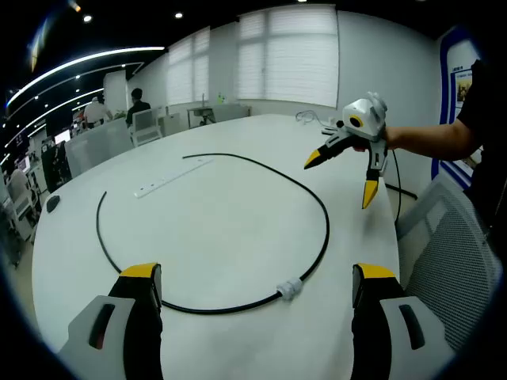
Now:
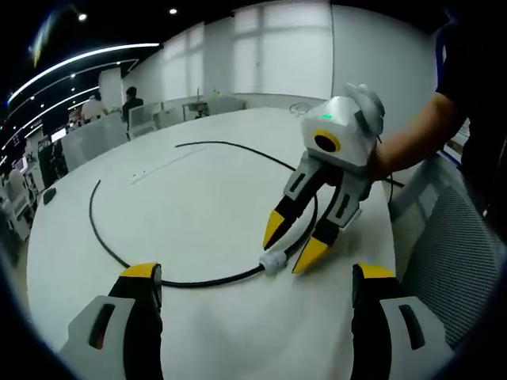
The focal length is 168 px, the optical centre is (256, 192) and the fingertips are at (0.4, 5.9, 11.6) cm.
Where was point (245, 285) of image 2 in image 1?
[261, 312]
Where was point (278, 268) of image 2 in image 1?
[294, 294]
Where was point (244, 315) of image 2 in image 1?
[261, 339]
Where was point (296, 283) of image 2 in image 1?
[310, 308]
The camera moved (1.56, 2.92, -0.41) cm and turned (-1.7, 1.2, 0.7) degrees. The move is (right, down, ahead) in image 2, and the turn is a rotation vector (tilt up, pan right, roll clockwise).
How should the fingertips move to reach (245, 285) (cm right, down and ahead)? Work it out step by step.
Same point in image 1: (261, 312)
Lens distortion: too large to triangulate
Depth by eye ~ 16.8 cm
Right of the camera ~ -1.2 cm
Down from the camera ~ 10.5 cm
Offset = (right, down, depth) - fingertips = (-1.2, 10.5, 16.8) - (0.4, 5.9, 11.6) = (-1.6, 4.6, 5.2) cm
Between the fingers? no
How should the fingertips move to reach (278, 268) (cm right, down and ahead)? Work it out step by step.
Same point in image 1: (294, 294)
Lens distortion: too large to triangulate
Depth by eye ~ 18.4 cm
Right of the camera ~ 2.6 cm
Down from the camera ~ 9.1 cm
Offset = (right, down, depth) - fingertips = (2.6, 9.1, 18.4) - (0.4, 5.9, 11.6) = (2.2, 3.2, 6.8) cm
Between the fingers? no
